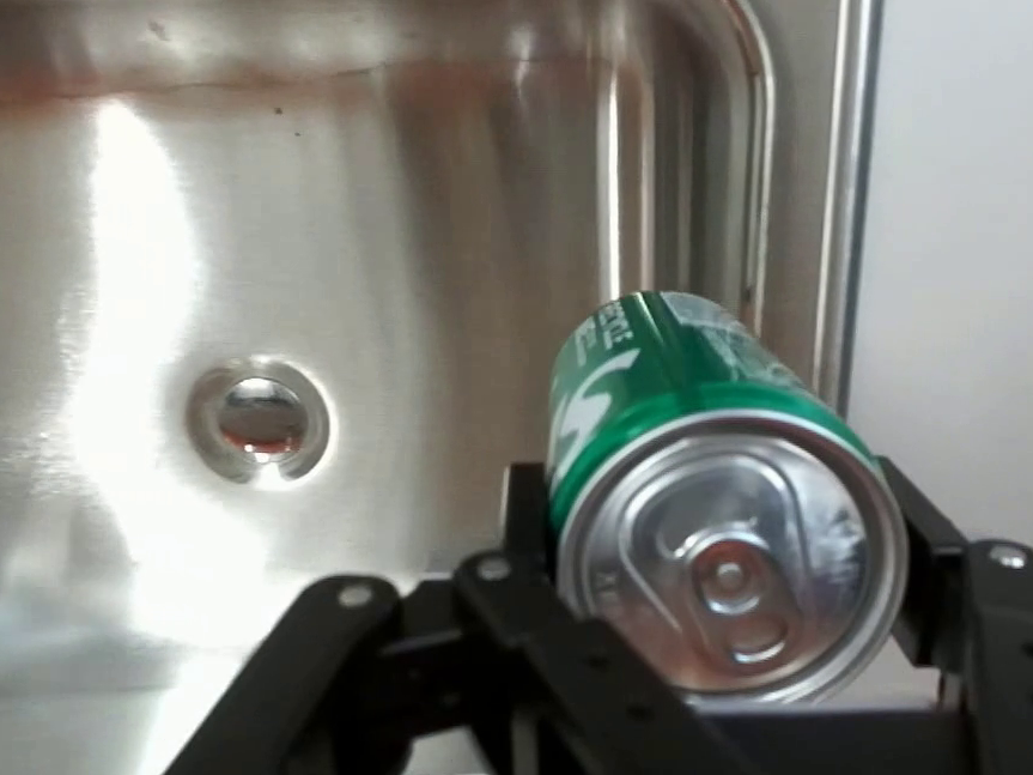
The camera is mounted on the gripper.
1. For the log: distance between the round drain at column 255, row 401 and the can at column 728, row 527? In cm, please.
31.6
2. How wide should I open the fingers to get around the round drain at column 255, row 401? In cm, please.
6.5
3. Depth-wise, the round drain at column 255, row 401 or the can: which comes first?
can
